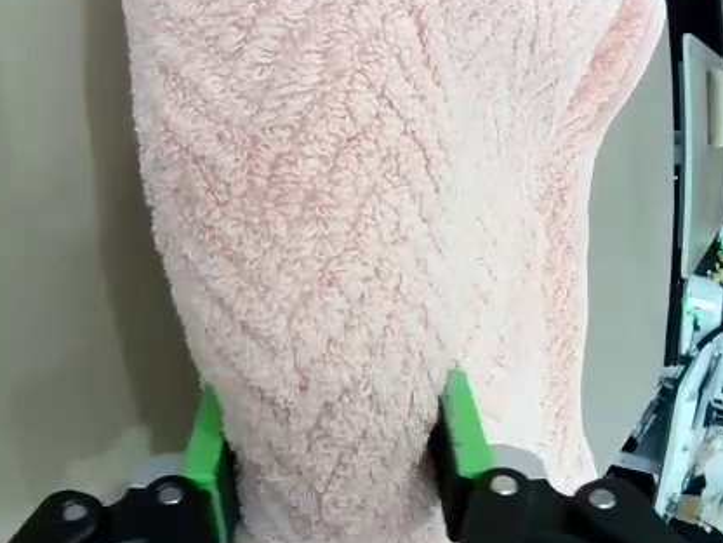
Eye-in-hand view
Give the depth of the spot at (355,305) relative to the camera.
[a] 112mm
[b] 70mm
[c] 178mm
[a] 112mm
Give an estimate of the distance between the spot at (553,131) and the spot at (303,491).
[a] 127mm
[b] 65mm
[a] 127mm
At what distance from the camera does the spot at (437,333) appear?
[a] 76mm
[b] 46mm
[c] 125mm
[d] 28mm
[c] 125mm
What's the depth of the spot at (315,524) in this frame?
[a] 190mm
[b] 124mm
[b] 124mm
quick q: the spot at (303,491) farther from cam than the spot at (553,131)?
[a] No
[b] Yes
[a] No
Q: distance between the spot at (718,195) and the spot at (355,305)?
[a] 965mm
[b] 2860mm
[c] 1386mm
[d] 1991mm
[d] 1991mm
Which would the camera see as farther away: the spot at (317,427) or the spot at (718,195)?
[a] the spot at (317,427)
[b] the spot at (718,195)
[b] the spot at (718,195)
